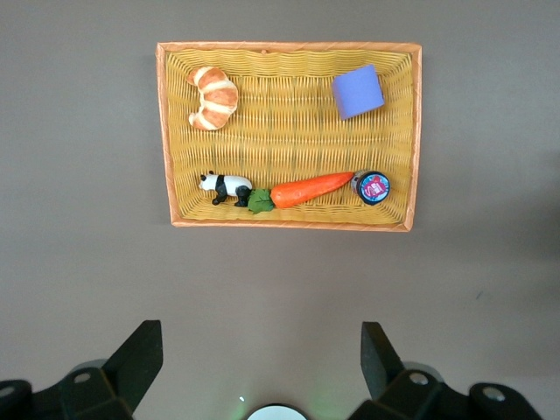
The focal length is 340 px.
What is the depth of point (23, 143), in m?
0.607
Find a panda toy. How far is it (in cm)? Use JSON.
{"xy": [230, 185], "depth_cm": 57.4}
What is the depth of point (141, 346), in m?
0.128
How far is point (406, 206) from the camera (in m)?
0.540
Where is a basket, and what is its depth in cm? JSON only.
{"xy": [286, 135], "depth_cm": 58.3}
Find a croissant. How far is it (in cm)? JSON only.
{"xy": [219, 91], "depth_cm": 52.7}
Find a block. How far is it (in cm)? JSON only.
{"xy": [356, 89], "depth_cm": 50.0}
